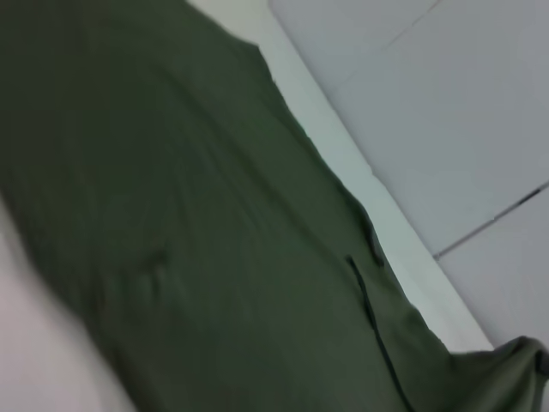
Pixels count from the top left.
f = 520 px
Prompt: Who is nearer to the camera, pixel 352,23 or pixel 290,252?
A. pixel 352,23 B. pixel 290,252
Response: B

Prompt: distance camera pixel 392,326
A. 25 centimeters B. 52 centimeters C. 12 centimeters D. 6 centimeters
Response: B

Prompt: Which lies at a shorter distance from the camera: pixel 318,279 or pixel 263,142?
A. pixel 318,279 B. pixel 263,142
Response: A

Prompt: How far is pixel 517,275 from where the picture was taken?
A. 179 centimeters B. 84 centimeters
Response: B

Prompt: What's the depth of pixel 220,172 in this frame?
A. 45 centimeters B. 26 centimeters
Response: A

